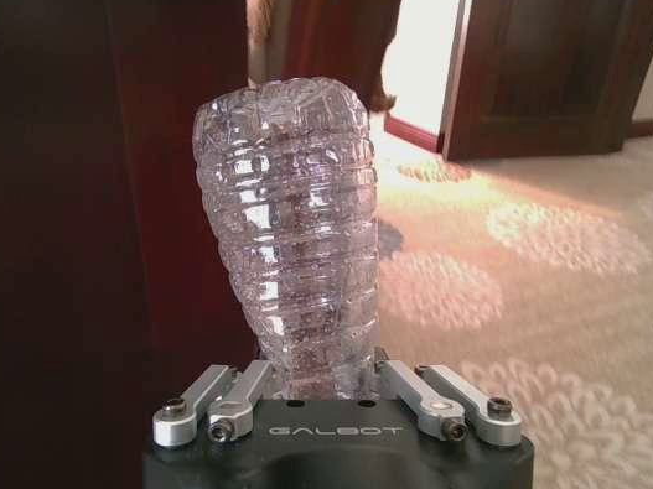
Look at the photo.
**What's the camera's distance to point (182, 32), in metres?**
0.637 metres

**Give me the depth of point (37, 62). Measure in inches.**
22.6 inches

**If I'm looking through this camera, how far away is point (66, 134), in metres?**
0.627 metres

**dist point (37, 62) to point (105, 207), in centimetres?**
21.1 centimetres

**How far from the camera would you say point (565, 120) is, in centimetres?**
205.3 centimetres

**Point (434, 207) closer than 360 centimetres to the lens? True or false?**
True

